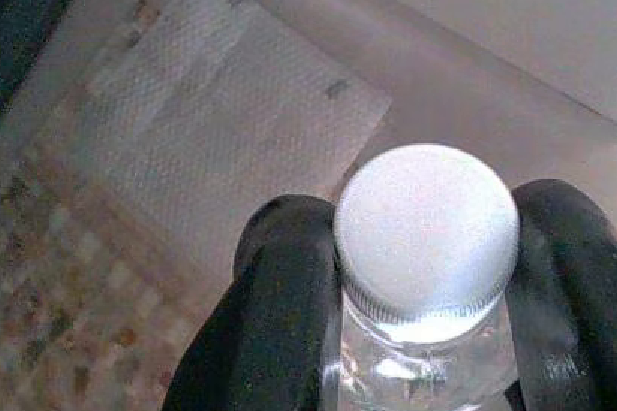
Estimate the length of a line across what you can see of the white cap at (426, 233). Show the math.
Real size ≈ 2.8 cm
Edge pixels: (426, 145), (426, 341)
Size in pixels = 341 - 145 = 196 px
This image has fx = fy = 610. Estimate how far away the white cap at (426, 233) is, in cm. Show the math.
Depth = focal length × real size / size in pixels = 610 × 2.8 / 196 = 8.7 cm
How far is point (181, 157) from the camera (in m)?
0.74
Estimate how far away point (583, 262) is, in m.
0.07
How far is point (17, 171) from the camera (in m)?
0.79
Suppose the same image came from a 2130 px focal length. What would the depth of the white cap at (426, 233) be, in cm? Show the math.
Depth = focal length × real size / size in pixels = 2130 × 2.8 / 196 = 30.4 cm
